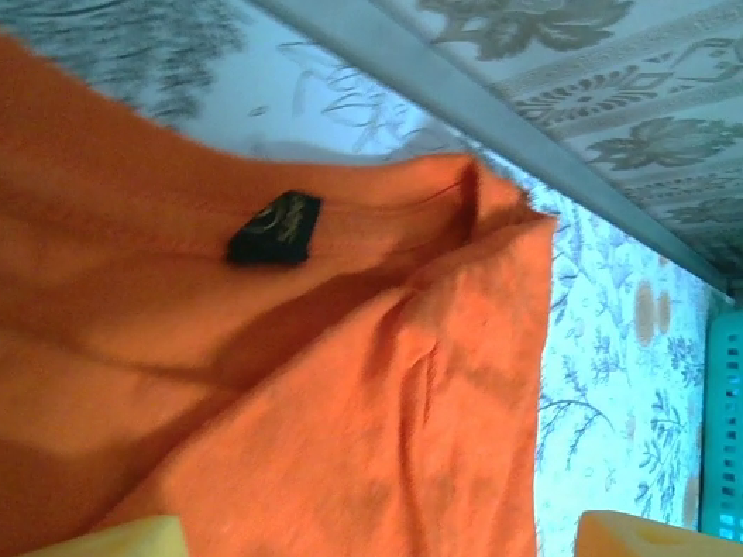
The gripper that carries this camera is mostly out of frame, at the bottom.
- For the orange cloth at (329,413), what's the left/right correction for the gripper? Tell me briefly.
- Close to 1 cm to the left.
